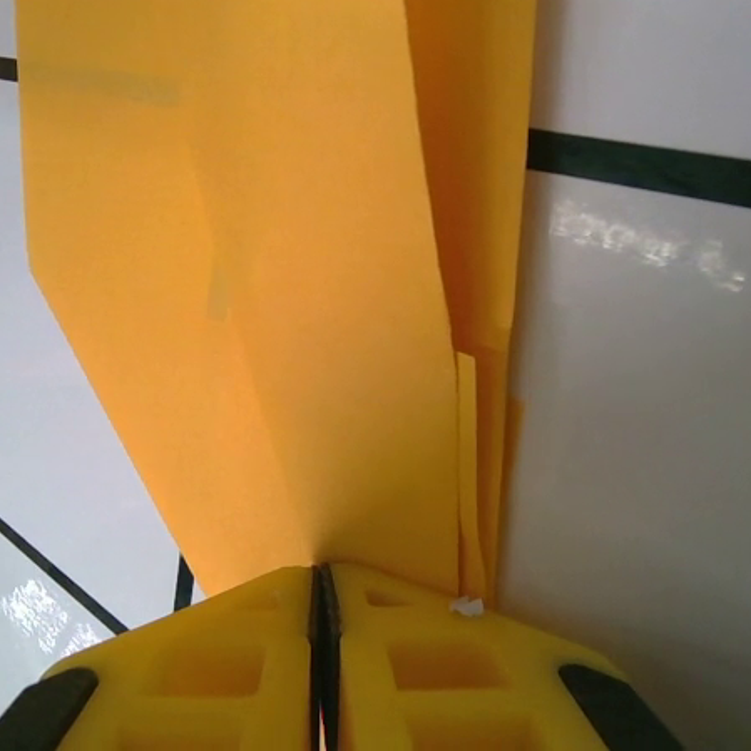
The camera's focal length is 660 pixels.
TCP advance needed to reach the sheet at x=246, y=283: 1.8 centimetres
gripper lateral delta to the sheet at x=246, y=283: 1.1 centimetres to the left
